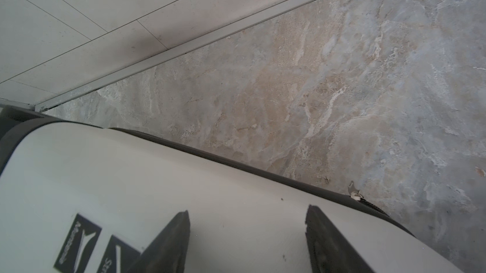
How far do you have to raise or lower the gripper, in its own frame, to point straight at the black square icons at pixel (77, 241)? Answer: Down 1.1 cm
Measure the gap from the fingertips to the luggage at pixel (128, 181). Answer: 7.1 cm
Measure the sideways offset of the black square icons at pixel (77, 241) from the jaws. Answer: Left 8.5 cm
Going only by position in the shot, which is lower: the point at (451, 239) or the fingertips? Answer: The point at (451, 239)
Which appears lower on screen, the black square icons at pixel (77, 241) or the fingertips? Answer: The black square icons at pixel (77, 241)
